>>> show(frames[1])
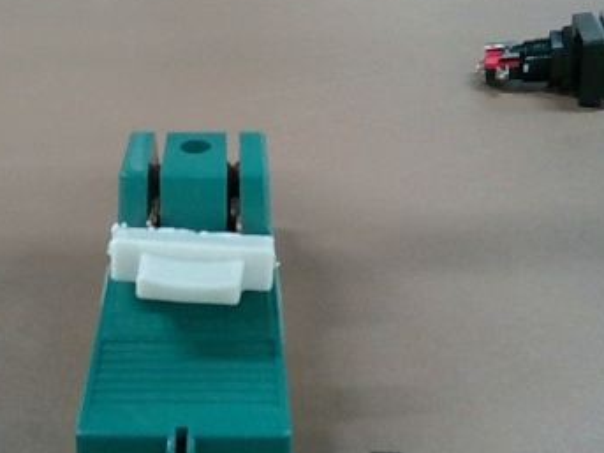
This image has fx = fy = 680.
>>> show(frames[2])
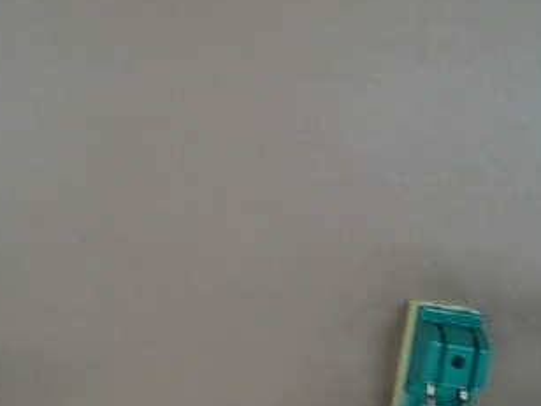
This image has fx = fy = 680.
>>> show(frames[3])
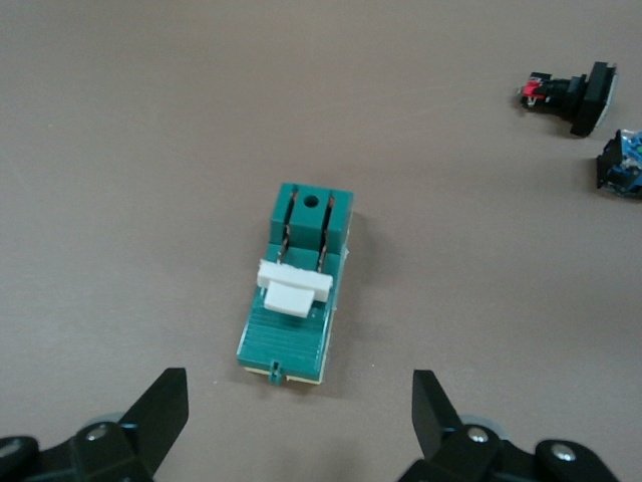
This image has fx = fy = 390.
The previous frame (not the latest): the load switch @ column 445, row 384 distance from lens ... 439 mm
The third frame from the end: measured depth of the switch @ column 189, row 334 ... 153 mm
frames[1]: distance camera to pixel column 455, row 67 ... 397 mm
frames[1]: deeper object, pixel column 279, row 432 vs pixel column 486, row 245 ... Pixel column 486, row 245
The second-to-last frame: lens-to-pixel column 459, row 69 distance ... 483 mm
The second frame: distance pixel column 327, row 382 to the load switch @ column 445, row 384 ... 83 mm
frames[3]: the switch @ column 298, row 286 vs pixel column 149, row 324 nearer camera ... The switch @ column 298, row 286
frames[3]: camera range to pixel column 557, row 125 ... 317 mm
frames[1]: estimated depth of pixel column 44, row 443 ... 160 mm
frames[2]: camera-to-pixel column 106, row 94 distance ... 458 mm
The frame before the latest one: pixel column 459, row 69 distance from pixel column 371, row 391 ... 234 mm
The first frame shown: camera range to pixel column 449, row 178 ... 286 mm
